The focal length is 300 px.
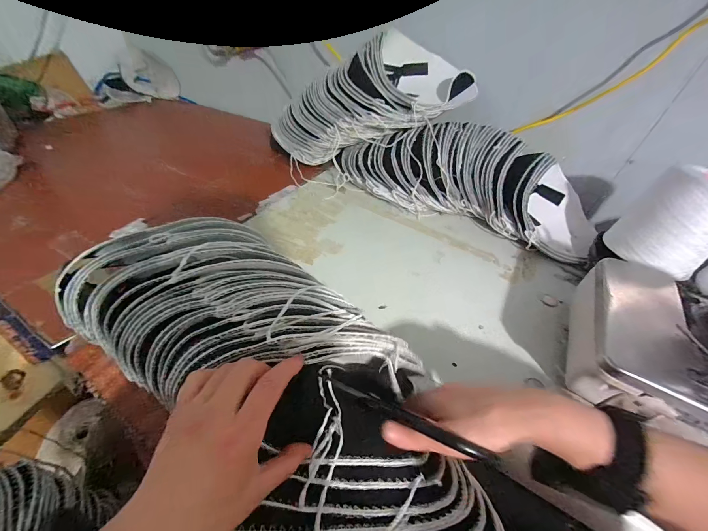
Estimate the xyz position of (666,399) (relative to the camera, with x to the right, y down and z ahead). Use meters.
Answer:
(0.329, 0.141, 0.321)

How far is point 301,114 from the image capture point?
27.14 inches

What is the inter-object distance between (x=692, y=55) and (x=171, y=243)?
862 millimetres

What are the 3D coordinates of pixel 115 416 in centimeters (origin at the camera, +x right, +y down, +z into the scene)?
(-31.4, 19.9, 40.1)

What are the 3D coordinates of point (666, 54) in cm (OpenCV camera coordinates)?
(53.4, -36.0, 52.0)

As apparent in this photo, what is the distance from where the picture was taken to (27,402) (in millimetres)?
395

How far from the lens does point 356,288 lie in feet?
1.680

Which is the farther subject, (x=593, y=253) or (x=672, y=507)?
(x=593, y=253)

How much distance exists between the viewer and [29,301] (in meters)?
0.453

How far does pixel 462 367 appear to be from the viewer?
1.405ft

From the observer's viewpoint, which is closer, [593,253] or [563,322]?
[563,322]

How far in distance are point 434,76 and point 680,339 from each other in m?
0.620

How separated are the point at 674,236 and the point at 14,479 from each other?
0.858 metres

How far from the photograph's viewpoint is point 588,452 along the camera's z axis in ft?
0.737

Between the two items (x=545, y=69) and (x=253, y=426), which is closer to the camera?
(x=253, y=426)

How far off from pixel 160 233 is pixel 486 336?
47.8 centimetres

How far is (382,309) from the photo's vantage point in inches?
19.11

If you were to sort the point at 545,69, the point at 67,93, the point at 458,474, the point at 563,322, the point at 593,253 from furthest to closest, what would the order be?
the point at 67,93
the point at 545,69
the point at 593,253
the point at 563,322
the point at 458,474

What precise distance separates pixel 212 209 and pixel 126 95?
2.796ft

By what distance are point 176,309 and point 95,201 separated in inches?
19.87

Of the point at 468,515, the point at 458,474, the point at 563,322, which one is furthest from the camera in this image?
the point at 563,322

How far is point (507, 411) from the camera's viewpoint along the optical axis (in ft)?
0.843

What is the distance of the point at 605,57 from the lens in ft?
1.916
